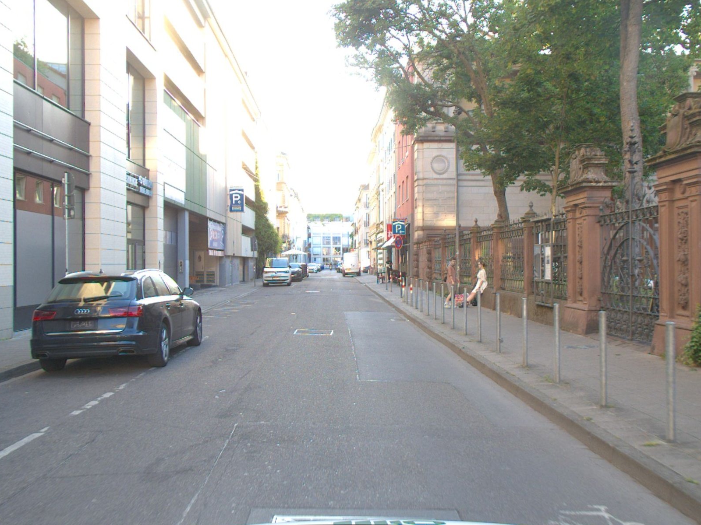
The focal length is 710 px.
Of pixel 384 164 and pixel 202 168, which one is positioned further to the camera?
pixel 384 164

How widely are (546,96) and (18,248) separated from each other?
48.1 feet

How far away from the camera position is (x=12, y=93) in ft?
48.6

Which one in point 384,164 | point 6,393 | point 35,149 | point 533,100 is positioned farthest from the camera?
point 384,164

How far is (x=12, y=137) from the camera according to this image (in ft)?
48.6

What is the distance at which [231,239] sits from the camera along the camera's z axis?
4812 centimetres

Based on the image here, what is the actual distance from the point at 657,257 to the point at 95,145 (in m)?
15.7

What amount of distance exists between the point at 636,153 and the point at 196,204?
27.4m

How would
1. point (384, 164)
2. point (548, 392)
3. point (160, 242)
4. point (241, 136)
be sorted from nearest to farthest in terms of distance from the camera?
1. point (548, 392)
2. point (160, 242)
3. point (241, 136)
4. point (384, 164)

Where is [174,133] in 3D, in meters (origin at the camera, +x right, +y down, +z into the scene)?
(-7.76, -5.41, 31.16)

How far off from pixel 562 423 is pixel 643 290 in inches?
217

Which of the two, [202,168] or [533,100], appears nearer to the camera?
[533,100]

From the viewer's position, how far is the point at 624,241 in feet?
41.2

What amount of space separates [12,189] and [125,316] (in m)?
6.46

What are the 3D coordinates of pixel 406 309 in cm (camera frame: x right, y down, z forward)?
(186, 150, 2345)

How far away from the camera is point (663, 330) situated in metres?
10.5

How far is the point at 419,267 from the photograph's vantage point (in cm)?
4024

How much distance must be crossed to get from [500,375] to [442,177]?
102ft

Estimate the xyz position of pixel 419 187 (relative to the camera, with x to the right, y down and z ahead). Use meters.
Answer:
(3.98, -4.10, 40.43)

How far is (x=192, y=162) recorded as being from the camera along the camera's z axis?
3524 centimetres

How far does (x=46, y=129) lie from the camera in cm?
1750

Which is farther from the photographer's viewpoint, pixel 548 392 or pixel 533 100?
pixel 533 100

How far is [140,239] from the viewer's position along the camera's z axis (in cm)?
2716
